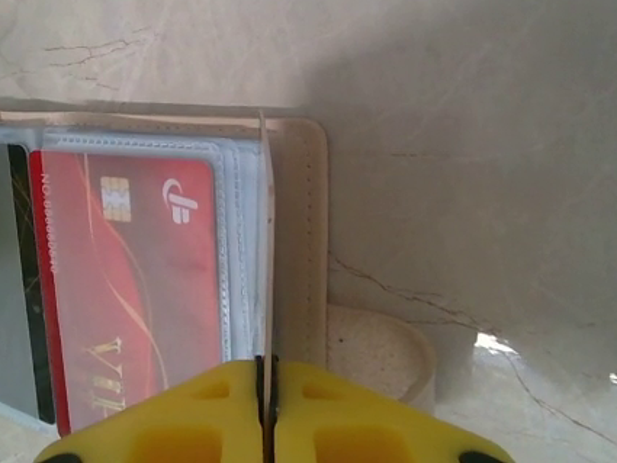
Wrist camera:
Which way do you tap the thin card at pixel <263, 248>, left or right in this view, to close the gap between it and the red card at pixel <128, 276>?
left
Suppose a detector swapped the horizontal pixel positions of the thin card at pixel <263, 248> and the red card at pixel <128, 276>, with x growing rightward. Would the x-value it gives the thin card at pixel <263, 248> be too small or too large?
too small
